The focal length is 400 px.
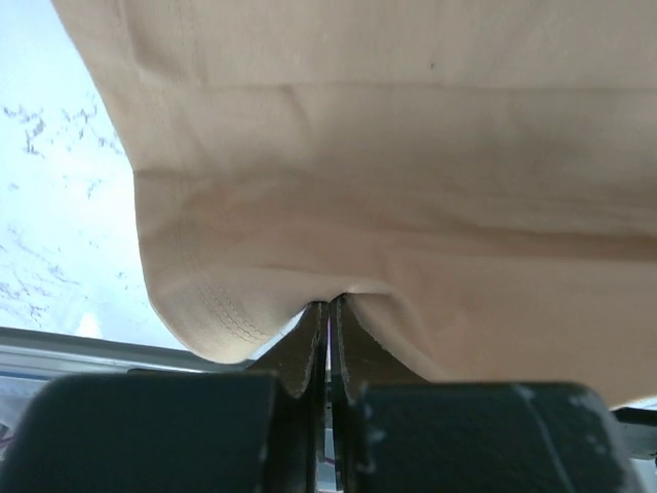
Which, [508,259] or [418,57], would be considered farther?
[508,259]

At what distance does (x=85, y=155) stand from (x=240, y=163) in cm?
7.2

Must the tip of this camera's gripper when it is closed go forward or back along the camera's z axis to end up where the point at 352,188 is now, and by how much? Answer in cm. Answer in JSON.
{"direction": "forward", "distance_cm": 2.7}

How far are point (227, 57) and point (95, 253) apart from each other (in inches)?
6.13

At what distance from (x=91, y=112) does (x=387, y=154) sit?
120mm

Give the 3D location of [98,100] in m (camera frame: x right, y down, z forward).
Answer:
(-0.092, -0.057, 0.155)

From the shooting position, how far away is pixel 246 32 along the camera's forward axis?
0.427ft

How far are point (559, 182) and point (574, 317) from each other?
77 millimetres

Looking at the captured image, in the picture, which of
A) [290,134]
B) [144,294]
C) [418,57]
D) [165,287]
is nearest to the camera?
[418,57]

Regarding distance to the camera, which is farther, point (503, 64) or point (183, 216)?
point (183, 216)

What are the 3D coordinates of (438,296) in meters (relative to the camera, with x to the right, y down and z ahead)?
(0.051, 0.024, 0.198)

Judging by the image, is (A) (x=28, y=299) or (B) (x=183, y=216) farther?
(A) (x=28, y=299)

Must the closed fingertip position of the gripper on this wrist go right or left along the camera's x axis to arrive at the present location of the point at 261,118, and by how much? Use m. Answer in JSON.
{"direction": "left", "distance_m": 0.026}

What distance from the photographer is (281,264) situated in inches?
6.88

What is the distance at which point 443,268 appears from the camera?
193 mm

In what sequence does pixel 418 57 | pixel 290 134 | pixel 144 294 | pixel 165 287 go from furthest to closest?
pixel 144 294, pixel 165 287, pixel 290 134, pixel 418 57

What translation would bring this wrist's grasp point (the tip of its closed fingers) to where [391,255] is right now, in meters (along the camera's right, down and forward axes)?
(0.028, -0.015, 0.039)

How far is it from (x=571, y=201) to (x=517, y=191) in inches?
0.96

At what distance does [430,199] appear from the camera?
180mm

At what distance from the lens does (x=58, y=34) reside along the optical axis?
136 millimetres

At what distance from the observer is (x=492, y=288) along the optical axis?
0.196m

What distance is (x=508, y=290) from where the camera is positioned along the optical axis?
196 millimetres

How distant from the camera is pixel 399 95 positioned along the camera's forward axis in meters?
0.145

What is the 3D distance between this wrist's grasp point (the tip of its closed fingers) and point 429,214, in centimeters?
6.6

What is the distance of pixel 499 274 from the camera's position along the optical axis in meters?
0.193

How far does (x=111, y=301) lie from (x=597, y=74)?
295 mm

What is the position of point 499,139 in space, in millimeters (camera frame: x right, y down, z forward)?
(64, -42, 156)
